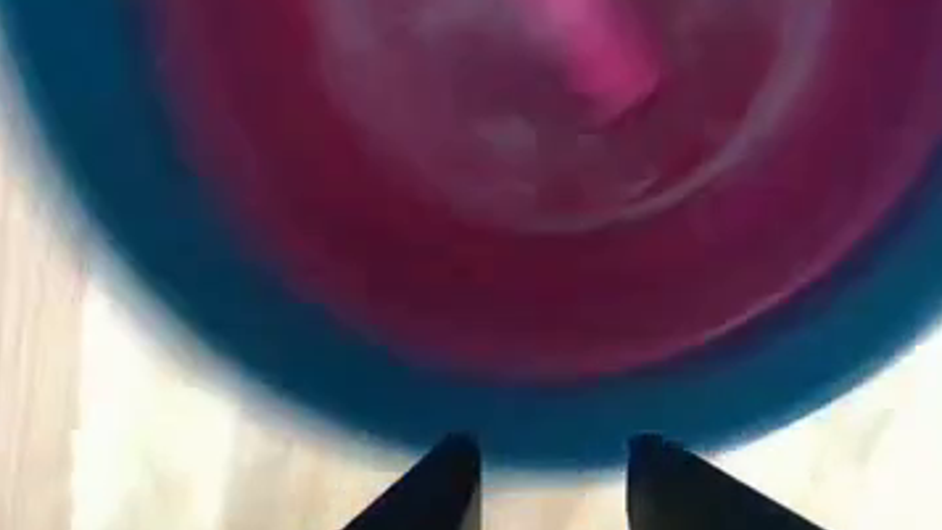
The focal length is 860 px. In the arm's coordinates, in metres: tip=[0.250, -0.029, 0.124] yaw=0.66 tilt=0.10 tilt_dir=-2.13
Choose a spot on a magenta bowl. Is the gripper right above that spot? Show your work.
Magenta bowl: at (584, 130)
Where the gripper would land: (545, 208)
Gap right in the picture ~ 0.010 m
Gap up in the picture ~ 0.020 m
Picture right, in the arm's axes = (cos(yaw), sin(yaw)) = (cos(0.66), sin(0.66)) = (0.790, 0.613)
Picture up, in the arm's axes = (-sin(yaw), cos(yaw)) = (-0.613, 0.790)
Move = gap right * picture right + gap up * picture up = 0.010 * (0.790, 0.613) + 0.020 * (-0.613, 0.790) = (-0.004, 0.022) m
New position = tip + move = (0.250, -0.029) + (-0.004, 0.022) = (0.246, -0.007) m
Distance to move = sqrt((-0.004)**2 + 0.022**2) = 0.022 m
Lined up (within 0.02 m)? 0.022 >= 0.02, so no
